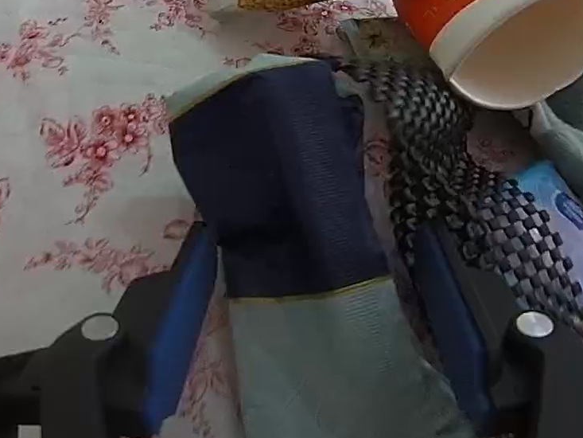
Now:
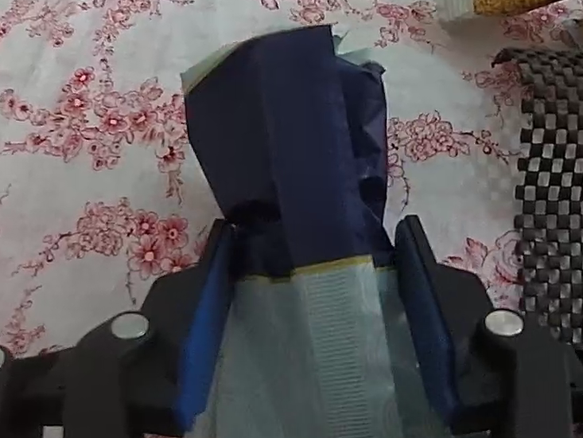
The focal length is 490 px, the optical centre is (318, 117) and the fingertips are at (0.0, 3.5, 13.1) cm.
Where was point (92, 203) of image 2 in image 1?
out of view
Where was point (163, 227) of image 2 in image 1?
out of view
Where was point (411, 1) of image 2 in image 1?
out of view
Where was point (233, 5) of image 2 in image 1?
out of view
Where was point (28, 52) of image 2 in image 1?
out of view
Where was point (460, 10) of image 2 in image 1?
[226, 2]
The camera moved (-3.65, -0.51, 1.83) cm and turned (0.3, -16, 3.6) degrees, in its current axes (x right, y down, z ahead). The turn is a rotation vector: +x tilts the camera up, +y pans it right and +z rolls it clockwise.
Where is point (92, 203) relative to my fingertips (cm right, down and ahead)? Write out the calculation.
In image 1: out of view, so can't triangulate
Depth ≈ 14.0 cm
Right of the camera ≈ -7.1 cm
Down from the camera ≈ 2.7 cm
From the fingertips = (right, down, depth) − fingertips = (-7.1, 2.7, 14.0) − (0.0, 3.5, 13.1) = (-7.1, -0.8, 0.9) cm
Is that point where the fingertips would close? no
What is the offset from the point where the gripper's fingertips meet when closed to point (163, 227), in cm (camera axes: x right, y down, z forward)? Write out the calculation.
In image 1: out of view, so can't triangulate
Depth ≈ 13.6 cm
Right of the camera ≈ -4.5 cm
Down from the camera ≈ 3.2 cm
From the fingertips = (right, down, depth) − fingertips = (-4.5, 3.2, 13.6) − (0.0, 3.5, 13.1) = (-4.5, -0.3, 0.5) cm
Is that point where the fingertips would close? maybe
